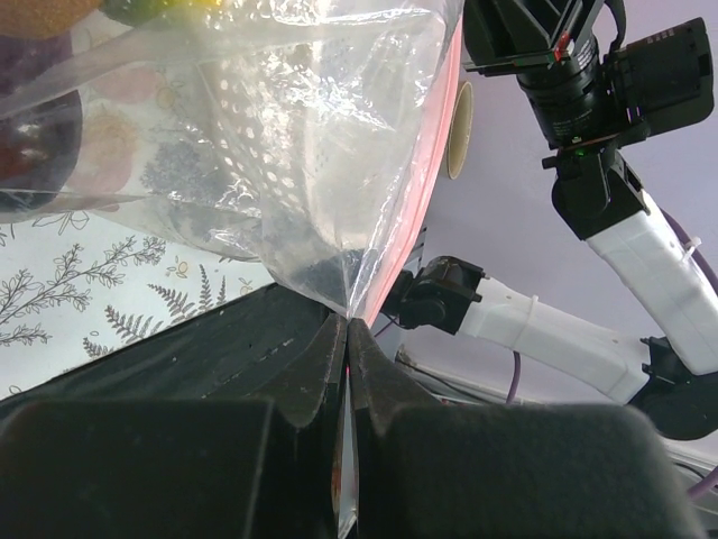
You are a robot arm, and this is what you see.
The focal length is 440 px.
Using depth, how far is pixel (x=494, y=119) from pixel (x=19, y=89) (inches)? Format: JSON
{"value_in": 27.1}
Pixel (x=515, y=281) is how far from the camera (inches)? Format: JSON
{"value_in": 31.0}
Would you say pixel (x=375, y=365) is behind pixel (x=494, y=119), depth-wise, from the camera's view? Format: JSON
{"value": false}
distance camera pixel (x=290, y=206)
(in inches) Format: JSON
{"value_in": 7.2}
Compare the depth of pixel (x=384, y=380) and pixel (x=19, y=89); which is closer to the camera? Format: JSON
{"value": "pixel (x=384, y=380)"}
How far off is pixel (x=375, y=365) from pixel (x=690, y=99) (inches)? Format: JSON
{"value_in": 13.8}
